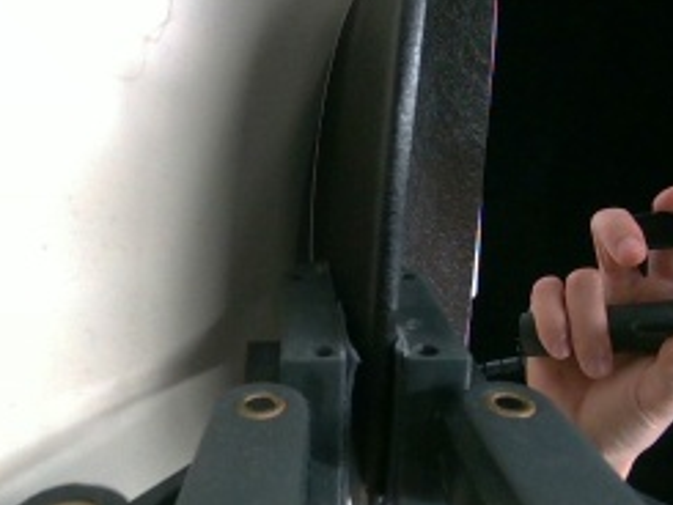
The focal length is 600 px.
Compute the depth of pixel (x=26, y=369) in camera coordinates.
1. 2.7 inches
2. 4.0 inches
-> 1
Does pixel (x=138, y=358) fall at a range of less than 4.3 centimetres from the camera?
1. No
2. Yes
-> 1
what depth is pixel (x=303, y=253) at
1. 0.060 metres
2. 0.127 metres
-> 2
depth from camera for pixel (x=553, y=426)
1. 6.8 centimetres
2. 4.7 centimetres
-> 1
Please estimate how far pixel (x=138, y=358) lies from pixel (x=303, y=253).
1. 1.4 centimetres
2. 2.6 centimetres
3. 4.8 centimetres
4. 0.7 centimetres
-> 3
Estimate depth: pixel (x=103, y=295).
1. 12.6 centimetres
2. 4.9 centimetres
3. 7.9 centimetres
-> 3
